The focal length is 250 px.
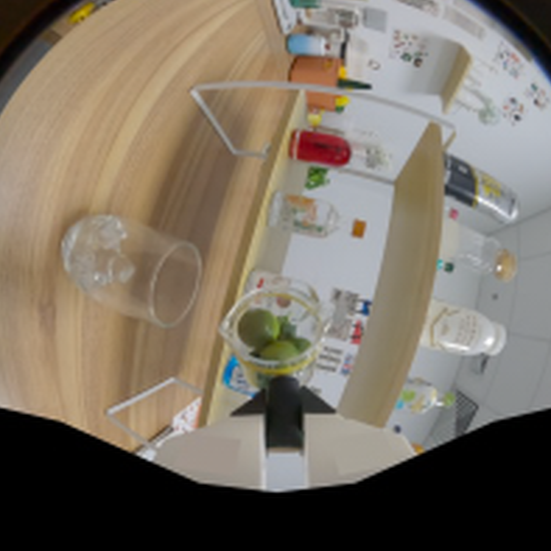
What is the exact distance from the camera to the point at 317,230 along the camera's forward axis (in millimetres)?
231

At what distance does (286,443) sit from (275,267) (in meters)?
0.268

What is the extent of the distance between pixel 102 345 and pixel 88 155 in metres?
0.220

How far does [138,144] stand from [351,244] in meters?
1.958

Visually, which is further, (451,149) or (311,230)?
(451,149)

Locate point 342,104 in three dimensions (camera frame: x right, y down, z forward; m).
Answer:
(0.215, -0.549, 0.622)

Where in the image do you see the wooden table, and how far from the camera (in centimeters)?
[118,141], 18.6 centimeters

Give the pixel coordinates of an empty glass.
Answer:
(135, 269)

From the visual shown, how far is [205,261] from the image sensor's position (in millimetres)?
472

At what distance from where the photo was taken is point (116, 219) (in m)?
0.158

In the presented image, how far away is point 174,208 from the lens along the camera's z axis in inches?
12.88

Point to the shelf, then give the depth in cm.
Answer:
[409,281], 22.5 cm

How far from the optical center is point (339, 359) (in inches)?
76.20

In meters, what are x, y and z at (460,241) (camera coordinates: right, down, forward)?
(0.192, -0.034, 0.198)

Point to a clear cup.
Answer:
(275, 339)

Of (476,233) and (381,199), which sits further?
(381,199)

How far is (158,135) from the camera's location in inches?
9.40

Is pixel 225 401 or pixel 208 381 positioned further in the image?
pixel 225 401

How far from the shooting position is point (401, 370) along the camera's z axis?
18.5 cm

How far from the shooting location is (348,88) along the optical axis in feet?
1.757

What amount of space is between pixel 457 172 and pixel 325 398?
2149 mm
